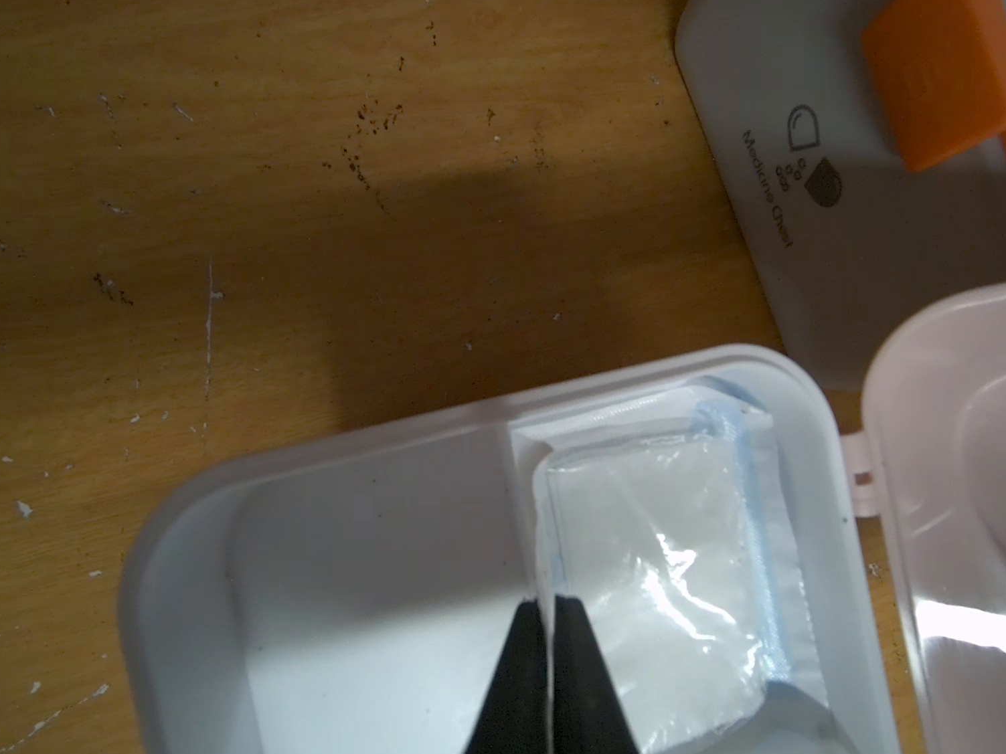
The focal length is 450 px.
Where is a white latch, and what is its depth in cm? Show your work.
Location: (857, 458)
Edge pixels: (853, 434), (869, 516)
Apparent span = √((869 - 853)² + (516 - 434)²) = 84 px
Actual span ≈ 1.9 cm
Distance = focal length · actual span / apparent span = 450 · 1.9 / 84 = 10.2 cm
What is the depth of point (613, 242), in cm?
23.6
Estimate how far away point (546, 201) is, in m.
0.231
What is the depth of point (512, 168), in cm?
22.8
